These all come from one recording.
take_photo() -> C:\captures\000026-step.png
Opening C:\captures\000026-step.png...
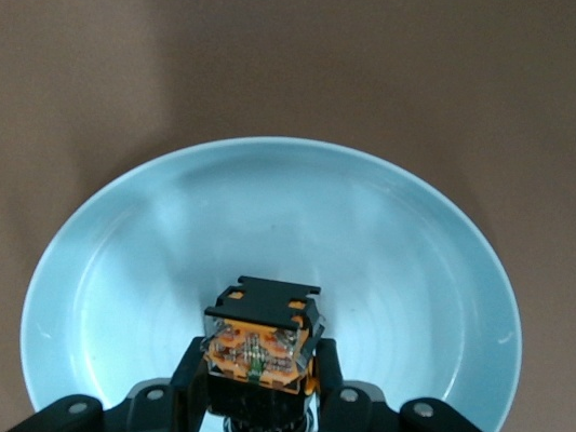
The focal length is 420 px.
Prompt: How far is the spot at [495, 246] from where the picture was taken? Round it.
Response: Roughly 6 in.

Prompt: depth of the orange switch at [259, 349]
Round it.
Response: Roughly 5 in.

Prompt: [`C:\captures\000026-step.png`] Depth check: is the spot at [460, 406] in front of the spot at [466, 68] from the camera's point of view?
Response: No.

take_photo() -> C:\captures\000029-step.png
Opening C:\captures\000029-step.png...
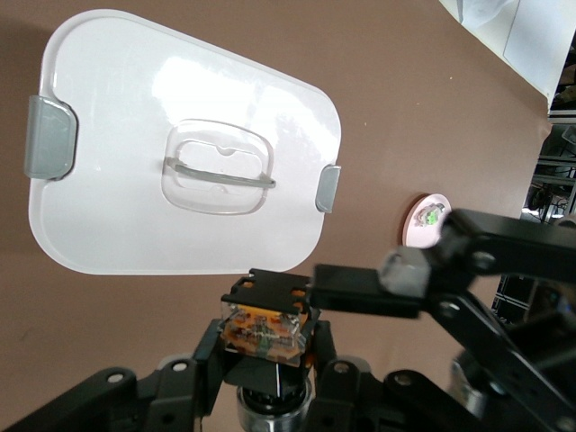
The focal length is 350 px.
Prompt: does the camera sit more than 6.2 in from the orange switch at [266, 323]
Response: No.

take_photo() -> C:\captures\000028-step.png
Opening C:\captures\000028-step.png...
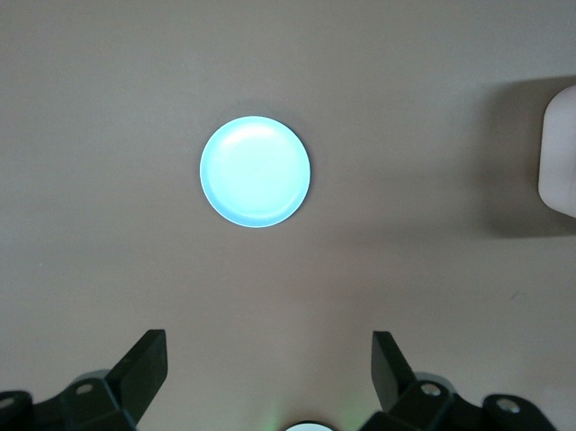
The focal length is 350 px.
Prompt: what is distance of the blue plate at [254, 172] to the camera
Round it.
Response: Roughly 23 in.

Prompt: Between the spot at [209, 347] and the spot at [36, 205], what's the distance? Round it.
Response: Roughly 16 in.

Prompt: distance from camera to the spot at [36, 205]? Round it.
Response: Roughly 25 in.

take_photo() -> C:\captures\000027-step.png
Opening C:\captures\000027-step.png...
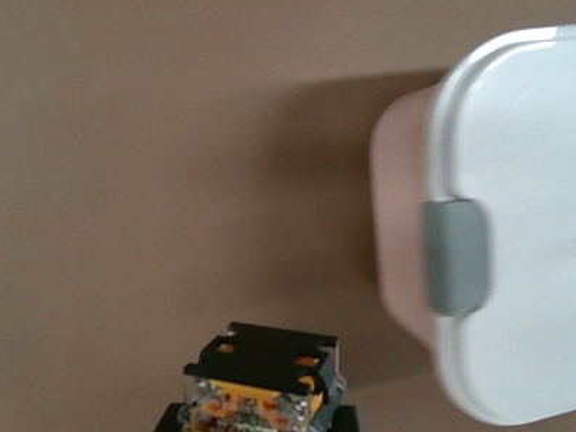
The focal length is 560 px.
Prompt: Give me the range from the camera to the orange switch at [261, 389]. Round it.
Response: Roughly 5 in.

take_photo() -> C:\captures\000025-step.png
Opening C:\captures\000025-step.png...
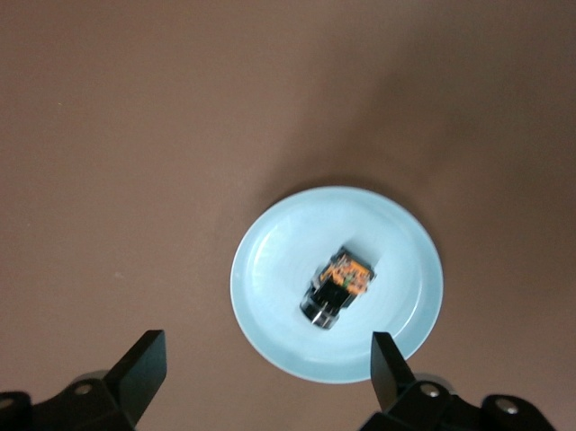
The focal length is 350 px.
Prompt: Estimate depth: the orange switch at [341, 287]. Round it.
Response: Roughly 11 in.

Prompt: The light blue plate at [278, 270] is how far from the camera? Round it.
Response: Roughly 12 in.

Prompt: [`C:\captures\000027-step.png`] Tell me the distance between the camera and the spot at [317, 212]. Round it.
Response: Roughly 17 in.

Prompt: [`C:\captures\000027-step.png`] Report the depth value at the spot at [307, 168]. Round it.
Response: Roughly 17 in.

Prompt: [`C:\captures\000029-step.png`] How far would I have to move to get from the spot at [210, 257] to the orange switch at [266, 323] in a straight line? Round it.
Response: Roughly 11 in.

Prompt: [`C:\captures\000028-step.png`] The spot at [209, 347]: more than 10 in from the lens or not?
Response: Yes.

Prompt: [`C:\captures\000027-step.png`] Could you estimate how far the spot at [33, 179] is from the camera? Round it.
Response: Roughly 15 in.

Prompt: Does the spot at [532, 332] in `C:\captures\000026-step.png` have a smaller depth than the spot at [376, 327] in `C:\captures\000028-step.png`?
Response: Yes.

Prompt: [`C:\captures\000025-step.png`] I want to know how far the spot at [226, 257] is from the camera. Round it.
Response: Roughly 13 in.

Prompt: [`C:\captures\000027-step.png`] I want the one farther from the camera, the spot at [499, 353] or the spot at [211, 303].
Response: The spot at [211, 303].

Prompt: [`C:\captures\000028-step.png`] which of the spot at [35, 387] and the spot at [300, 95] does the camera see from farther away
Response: The spot at [35, 387].

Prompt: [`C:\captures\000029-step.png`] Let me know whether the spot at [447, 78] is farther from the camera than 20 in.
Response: Yes.

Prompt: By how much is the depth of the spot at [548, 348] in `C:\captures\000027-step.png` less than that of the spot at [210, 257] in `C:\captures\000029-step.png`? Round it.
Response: 2 in.

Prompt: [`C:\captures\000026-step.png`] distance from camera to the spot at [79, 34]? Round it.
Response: Roughly 5 in.

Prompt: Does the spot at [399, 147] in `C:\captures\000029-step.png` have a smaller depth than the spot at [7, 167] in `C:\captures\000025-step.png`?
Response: No.

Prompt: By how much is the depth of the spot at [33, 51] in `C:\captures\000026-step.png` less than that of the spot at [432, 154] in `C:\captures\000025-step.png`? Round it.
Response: 6 in.

